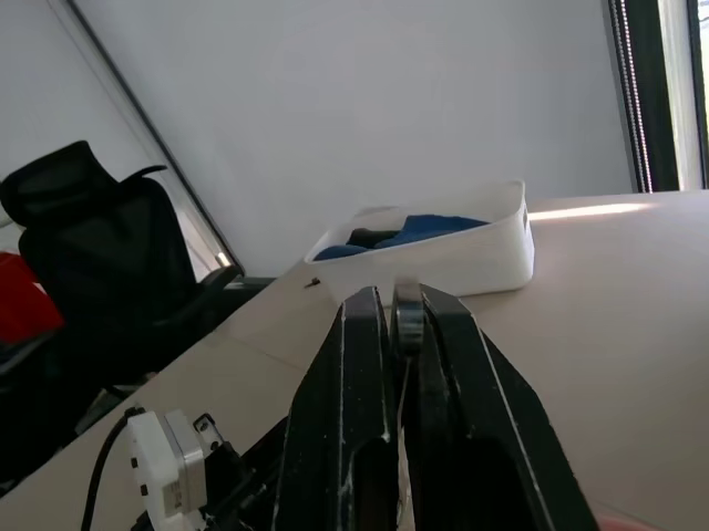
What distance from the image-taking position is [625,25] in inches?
23.28

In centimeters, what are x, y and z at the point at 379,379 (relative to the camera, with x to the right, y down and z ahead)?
(0.4, 1.7, 6.4)

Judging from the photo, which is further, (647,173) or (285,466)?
(647,173)

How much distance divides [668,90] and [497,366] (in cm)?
70.5

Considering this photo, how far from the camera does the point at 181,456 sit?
19.0 cm

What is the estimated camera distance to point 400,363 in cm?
7.1

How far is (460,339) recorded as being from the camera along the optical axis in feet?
0.233

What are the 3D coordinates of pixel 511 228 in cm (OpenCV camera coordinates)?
(14.9, -3.6, 40.9)

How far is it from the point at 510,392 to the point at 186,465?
0.171 meters

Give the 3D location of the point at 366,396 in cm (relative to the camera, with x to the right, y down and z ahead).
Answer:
(0.2, 1.8, 6.2)

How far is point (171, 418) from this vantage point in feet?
0.683

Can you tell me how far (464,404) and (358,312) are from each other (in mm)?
29

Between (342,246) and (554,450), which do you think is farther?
(342,246)

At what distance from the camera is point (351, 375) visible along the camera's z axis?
6.6cm

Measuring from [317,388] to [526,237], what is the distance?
41.2 cm

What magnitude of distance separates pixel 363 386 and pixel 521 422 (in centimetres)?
2.2

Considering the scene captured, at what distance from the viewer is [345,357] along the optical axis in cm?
7.0

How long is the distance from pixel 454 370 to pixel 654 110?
72.6cm

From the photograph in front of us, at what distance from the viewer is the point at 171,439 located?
197mm

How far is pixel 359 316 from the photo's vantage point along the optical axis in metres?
0.080
